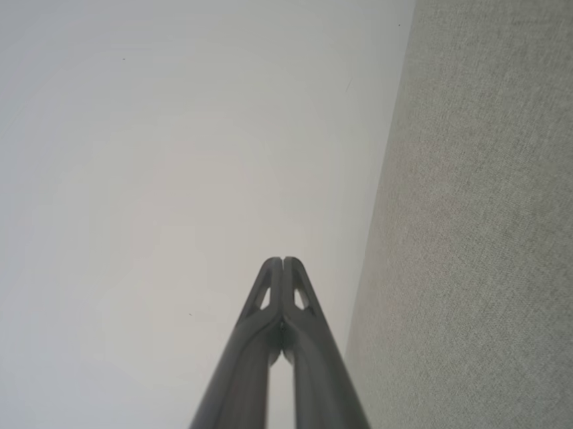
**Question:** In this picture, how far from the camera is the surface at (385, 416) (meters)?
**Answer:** 0.352 m

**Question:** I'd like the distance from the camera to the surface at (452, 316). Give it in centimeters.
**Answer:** 22.7 cm

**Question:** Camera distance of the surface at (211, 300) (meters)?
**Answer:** 0.656 m

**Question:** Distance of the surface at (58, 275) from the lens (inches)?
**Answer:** 23.5 in

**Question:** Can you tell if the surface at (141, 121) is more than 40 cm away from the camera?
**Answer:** Yes

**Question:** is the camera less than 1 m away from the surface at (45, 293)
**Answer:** Yes

